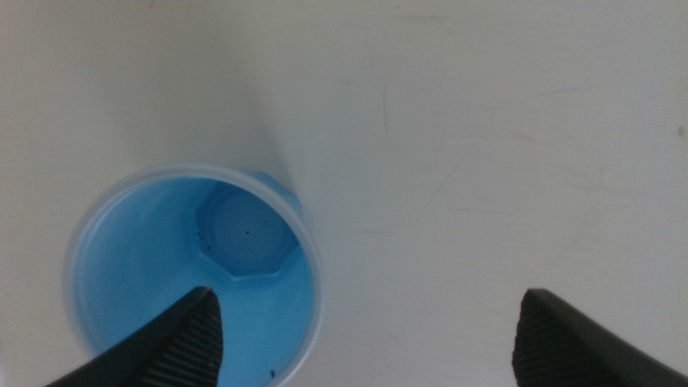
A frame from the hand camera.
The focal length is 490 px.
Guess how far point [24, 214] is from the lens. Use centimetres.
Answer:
Its depth is about 20.3 cm.
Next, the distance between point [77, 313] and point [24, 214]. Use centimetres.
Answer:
I get 8.1 cm.
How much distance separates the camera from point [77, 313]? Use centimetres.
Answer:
Somewhere near 14.8 cm.
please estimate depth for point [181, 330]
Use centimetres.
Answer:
It's roughly 9.3 cm from the lens.
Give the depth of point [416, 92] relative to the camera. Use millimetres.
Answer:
It's roughly 202 mm from the lens.
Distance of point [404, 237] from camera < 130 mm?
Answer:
Nope.
